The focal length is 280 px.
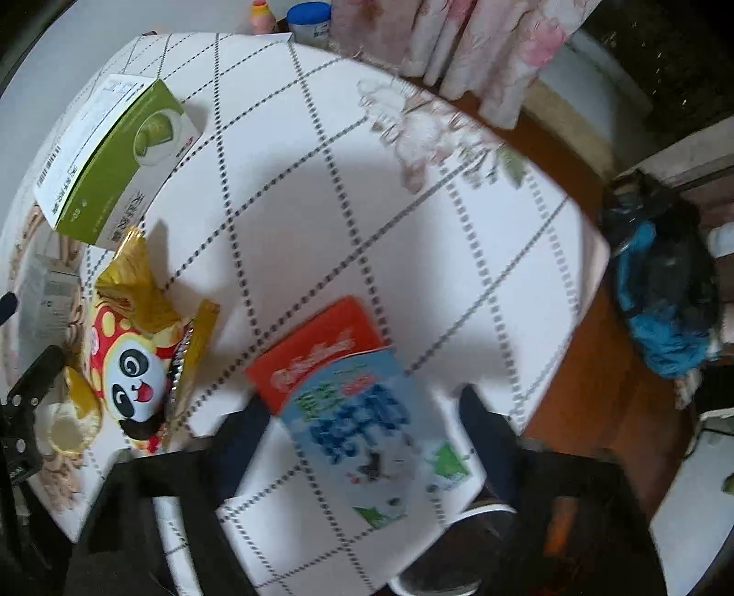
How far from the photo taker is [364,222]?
0.460 ft

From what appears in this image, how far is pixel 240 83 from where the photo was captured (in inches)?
5.54

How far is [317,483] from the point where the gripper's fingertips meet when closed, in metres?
0.062

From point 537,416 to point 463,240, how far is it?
2.139 ft

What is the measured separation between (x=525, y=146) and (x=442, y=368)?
0.816m

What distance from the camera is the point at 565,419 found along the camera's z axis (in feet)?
1.910

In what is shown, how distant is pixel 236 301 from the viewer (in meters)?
0.136

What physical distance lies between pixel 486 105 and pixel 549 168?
0.260 m

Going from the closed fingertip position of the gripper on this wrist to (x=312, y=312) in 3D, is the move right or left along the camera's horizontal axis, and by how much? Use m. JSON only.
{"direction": "left", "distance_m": 0.026}

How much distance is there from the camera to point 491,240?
0.466 ft

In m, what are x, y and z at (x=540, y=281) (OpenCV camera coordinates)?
(0.106, -0.018, 0.146)

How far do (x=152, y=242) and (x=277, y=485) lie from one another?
160 mm

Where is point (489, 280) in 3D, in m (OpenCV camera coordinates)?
(0.067, -0.017, 0.141)

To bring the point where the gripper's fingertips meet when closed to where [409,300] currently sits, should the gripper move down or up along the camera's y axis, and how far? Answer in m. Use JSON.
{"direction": "up", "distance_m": 0.042}

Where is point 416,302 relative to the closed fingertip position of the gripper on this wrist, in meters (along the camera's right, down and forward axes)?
(0.025, -0.041, 0.010)

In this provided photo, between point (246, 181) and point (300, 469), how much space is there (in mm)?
161

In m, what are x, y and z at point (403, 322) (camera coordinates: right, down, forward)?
(0.019, 0.005, 0.138)

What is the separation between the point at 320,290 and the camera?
138 millimetres

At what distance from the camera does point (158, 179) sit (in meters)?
0.135

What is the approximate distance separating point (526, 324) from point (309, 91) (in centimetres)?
20.0

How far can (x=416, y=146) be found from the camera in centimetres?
14.3

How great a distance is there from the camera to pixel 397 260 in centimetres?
14.0
